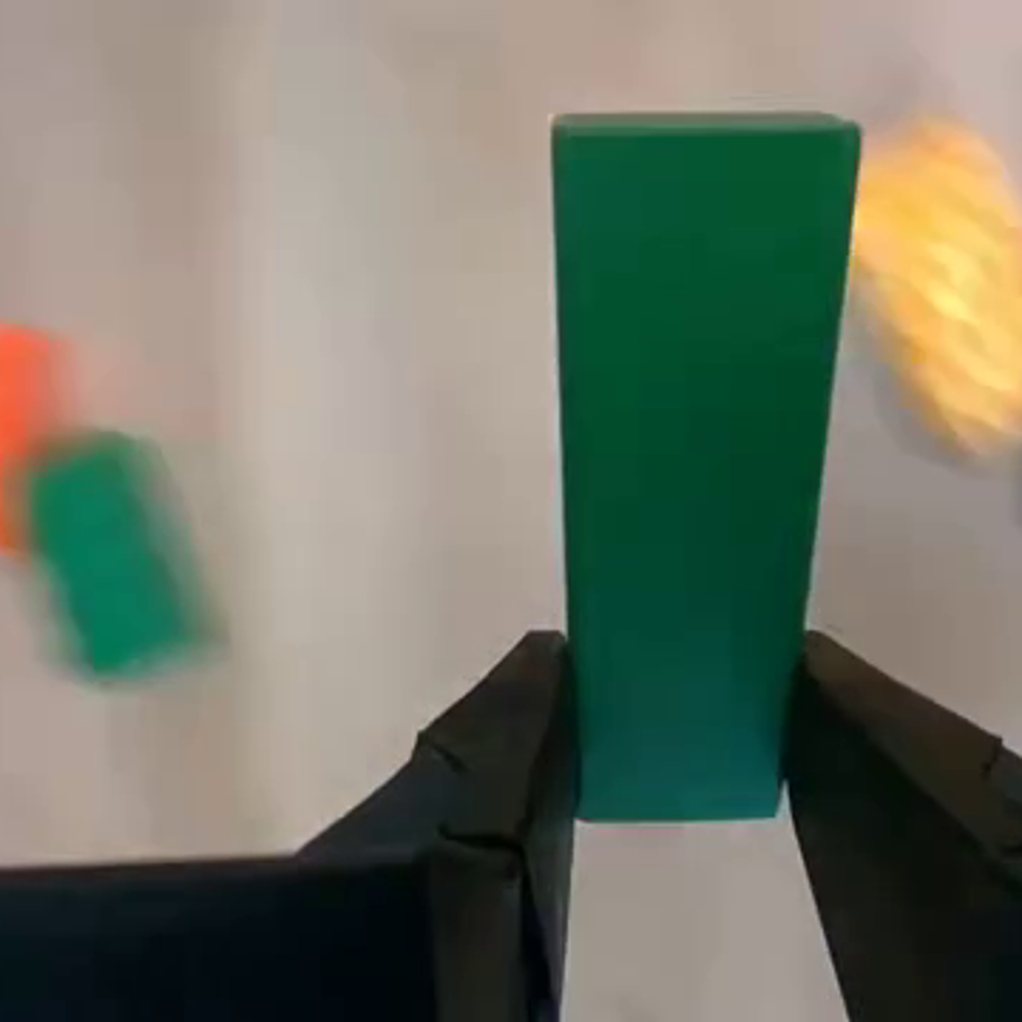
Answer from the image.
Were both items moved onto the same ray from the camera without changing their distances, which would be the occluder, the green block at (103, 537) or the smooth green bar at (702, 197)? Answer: the smooth green bar
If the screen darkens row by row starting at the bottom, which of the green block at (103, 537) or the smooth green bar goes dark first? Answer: the green block
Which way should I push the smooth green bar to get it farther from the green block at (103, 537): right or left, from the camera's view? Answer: right
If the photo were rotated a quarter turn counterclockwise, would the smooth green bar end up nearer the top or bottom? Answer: top
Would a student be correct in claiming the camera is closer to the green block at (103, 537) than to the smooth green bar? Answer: no
